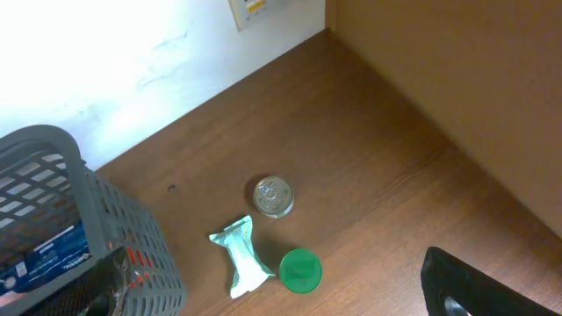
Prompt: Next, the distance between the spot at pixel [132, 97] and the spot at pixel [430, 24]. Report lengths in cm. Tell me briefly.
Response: About 55.1 centimeters apart.

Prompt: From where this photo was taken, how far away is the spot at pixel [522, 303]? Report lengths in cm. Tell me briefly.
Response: The camera is 6.1 centimeters from the spot at pixel [522, 303].

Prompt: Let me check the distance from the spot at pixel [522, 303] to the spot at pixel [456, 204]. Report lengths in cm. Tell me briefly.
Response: 54.1 centimeters or so.

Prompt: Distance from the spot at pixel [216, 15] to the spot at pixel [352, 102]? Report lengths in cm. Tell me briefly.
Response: Roughly 33.1 centimeters in a straight line.

